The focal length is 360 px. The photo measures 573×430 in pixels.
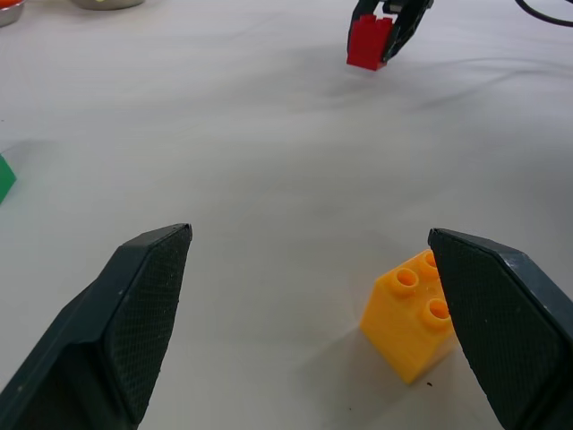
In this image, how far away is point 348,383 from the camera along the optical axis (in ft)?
0.45

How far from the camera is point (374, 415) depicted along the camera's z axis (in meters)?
0.13

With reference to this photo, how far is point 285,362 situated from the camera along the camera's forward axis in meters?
0.14

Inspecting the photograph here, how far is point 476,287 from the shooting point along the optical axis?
0.08 m

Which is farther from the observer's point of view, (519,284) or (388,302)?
(388,302)

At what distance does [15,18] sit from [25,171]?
1.158ft

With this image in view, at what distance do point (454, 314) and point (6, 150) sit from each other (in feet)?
1.06

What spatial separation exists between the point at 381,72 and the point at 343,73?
40mm

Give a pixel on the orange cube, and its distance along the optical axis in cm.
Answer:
(412, 313), 12.8 cm

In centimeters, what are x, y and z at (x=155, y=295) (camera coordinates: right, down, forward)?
(-2.8, 1.7, 7.4)

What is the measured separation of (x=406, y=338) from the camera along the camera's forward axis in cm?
13.2

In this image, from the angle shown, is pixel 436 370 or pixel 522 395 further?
pixel 436 370

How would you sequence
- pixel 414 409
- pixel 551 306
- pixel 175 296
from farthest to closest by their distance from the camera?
pixel 414 409, pixel 175 296, pixel 551 306

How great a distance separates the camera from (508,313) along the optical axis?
67 millimetres

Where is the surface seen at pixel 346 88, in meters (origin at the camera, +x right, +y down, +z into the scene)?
(0.057, -0.122, 0.336)

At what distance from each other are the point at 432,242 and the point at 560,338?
0.05 metres

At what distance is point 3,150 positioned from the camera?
0.27 meters

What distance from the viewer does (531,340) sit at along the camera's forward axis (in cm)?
6.2
